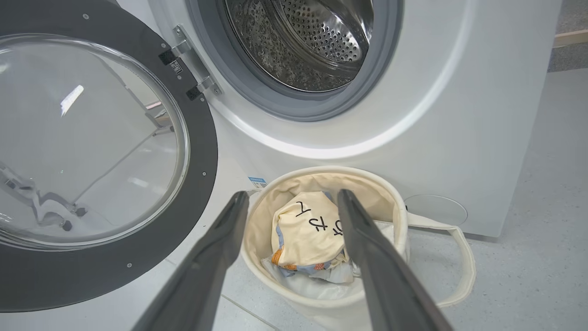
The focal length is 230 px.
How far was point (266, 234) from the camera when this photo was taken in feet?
1.594

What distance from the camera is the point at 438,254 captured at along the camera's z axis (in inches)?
17.94

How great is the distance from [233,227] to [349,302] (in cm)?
24.4

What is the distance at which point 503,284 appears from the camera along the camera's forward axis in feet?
1.236

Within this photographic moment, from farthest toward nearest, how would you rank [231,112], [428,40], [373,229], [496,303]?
[231,112]
[496,303]
[428,40]
[373,229]

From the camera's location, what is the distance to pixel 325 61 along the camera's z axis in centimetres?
71.2

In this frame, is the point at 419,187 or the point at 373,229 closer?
the point at 373,229

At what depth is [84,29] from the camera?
12.60 inches

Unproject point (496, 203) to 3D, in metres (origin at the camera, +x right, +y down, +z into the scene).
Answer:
(0.326, 0.061, 0.348)

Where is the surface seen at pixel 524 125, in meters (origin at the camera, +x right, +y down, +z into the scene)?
(0.269, -0.046, 0.249)

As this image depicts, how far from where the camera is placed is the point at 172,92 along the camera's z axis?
42.1 cm

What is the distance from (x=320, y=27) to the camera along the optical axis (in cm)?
65.0

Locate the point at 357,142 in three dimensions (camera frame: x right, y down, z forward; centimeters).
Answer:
(12.1, -4.2, 41.5)

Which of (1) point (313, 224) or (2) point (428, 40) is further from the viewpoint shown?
(1) point (313, 224)

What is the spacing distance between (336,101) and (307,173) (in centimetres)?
17.9

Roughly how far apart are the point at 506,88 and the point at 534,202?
1.244ft

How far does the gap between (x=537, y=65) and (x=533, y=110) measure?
52 millimetres

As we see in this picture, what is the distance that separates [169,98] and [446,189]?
0.513 m

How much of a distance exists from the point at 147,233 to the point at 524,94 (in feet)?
1.948

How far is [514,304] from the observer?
35.2 cm

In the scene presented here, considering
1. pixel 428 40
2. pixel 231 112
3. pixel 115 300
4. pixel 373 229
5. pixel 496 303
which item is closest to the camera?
pixel 373 229

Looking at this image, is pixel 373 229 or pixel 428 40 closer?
pixel 373 229

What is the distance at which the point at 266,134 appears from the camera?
20.76 inches
